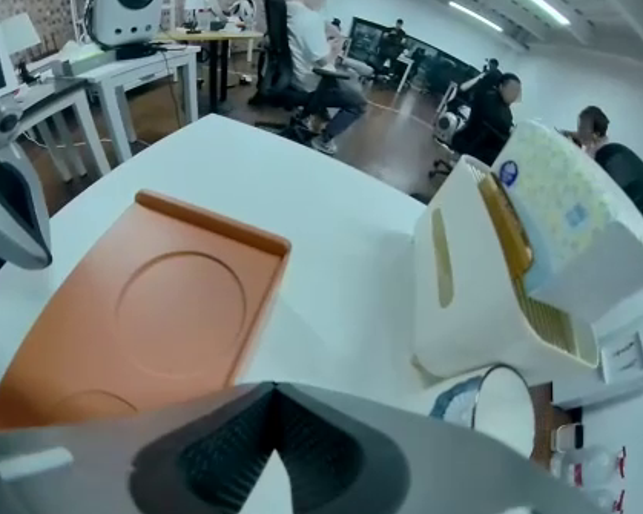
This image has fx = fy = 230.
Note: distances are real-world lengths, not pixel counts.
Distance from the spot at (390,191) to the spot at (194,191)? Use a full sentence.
The straight-line distance between the spot at (194,191) and the spot at (390,191) is 306 mm.
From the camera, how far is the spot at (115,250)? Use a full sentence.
The spot at (115,250) has a depth from the camera of 127 mm.
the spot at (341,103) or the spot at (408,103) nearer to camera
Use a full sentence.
Of the spot at (341,103) and the spot at (408,103), the camera is closer to the spot at (341,103).
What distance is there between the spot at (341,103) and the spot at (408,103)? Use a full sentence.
Between the spot at (341,103) and the spot at (408,103), the distance is 2934 mm.
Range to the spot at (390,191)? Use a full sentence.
From the viewpoint of this photo, the spot at (390,191) is 389 mm away.
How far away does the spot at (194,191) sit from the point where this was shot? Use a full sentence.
The distance between the lens and the spot at (194,191) is 270 mm.
